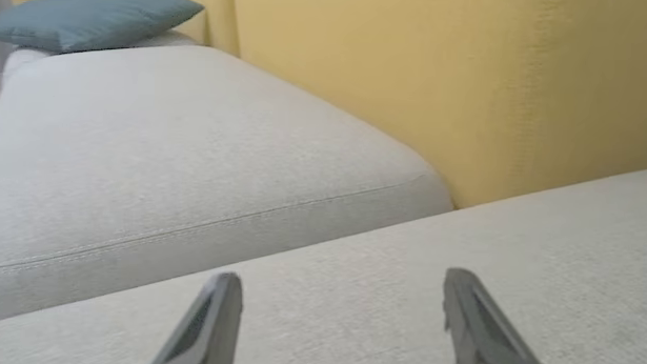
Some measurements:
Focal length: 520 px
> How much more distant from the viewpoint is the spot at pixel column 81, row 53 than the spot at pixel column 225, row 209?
32.6 in
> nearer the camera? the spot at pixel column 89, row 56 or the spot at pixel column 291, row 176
The spot at pixel column 291, row 176
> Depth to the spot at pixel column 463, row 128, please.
25.6 in
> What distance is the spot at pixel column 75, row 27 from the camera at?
55.5 in
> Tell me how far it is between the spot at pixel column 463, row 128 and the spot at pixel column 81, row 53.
42.4 in
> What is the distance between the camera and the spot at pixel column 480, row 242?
14.1 in
